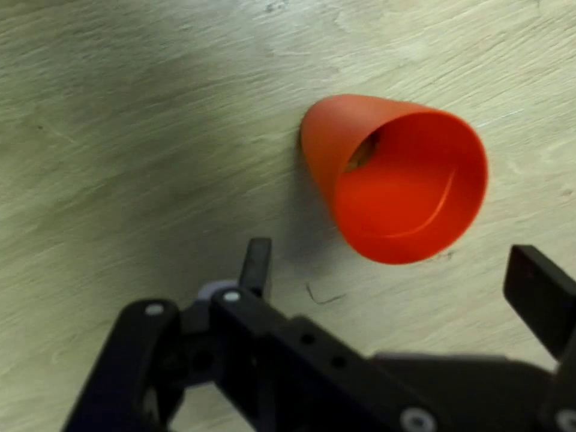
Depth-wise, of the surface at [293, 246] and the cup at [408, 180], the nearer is the cup at [408, 180].
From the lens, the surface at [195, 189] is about 13.0 in away.
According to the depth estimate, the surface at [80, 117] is 11.6 in from the camera.
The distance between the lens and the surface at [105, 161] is 12.2 in.
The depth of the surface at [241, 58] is 11.8 in.
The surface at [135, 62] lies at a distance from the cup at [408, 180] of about 7.6 in.
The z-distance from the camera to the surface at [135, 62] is 11.4 in.
